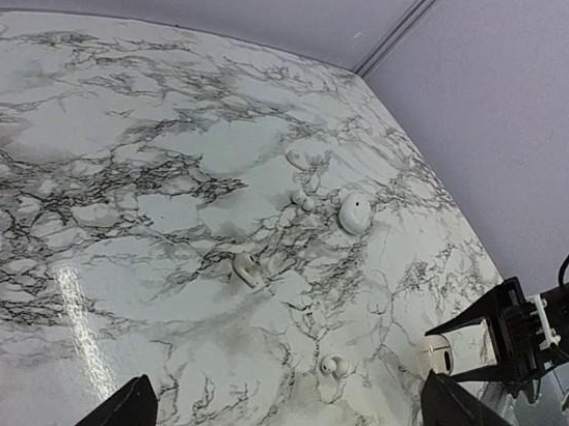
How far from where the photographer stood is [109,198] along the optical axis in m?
0.267

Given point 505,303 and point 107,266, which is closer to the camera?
point 107,266

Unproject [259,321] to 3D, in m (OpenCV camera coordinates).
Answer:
(-0.021, 0.091, 0.284)

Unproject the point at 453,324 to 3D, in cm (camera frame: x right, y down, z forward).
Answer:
(16.1, 10.7, 29.7)

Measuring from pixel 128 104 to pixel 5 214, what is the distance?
18.3 cm

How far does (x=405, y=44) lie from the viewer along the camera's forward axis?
0.813m

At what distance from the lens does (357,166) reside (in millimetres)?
543

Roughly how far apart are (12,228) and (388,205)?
1.595 feet

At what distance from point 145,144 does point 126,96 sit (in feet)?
0.237

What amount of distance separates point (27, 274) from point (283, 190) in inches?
11.08

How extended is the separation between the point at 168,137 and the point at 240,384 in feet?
0.815

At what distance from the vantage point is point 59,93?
29.1cm

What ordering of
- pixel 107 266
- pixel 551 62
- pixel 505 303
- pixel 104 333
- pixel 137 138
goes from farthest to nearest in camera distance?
1. pixel 551 62
2. pixel 137 138
3. pixel 505 303
4. pixel 107 266
5. pixel 104 333

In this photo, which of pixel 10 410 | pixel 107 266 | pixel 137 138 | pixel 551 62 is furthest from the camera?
pixel 551 62

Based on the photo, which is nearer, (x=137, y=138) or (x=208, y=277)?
(x=208, y=277)

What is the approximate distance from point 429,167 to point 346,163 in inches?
13.07

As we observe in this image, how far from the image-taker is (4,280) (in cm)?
18.1

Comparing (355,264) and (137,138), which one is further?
(355,264)

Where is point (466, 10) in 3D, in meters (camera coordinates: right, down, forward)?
(0.445, -0.497, 0.681)

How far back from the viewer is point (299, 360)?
283 millimetres

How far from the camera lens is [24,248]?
202 millimetres

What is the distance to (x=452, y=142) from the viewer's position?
2.527 ft

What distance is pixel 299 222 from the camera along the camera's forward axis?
386 millimetres
